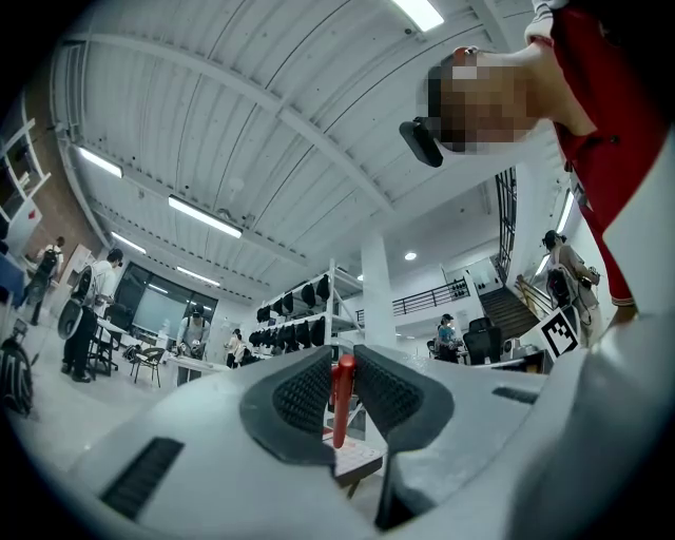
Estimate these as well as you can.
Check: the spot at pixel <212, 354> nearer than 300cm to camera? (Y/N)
N
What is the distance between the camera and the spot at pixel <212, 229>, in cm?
253.3cm
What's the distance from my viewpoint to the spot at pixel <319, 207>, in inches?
86.4in
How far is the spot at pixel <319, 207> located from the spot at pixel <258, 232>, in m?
1.248m
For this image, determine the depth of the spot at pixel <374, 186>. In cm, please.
176.8cm
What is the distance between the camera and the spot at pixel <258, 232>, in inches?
103.8in
